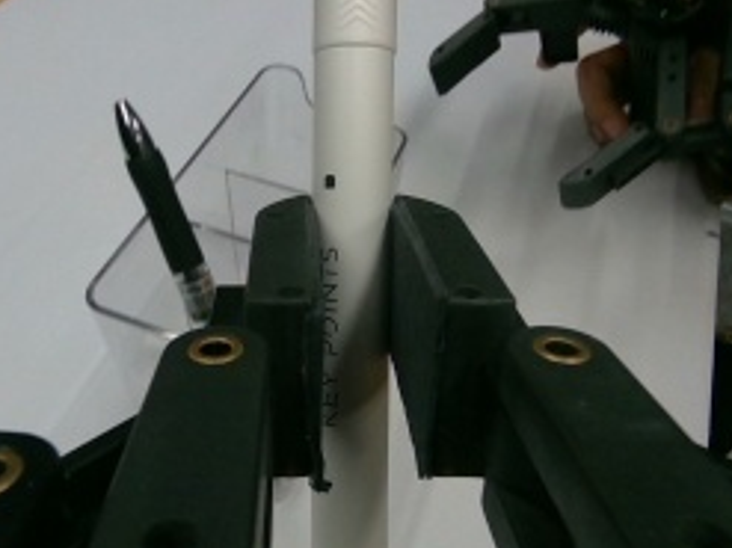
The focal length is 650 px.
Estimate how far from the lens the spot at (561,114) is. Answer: From the viewpoint of this photo, the spot at (561,114) is 0.41m away.
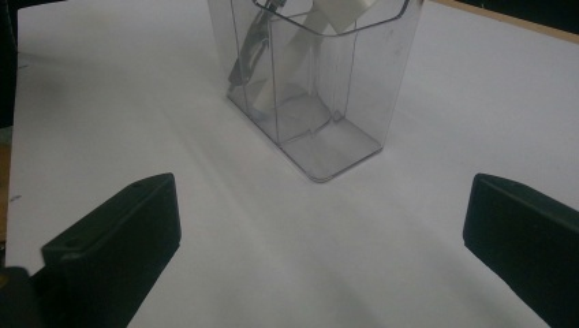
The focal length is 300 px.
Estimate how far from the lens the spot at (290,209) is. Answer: From the viewpoint of this photo, the spot at (290,209) is 0.16m away.
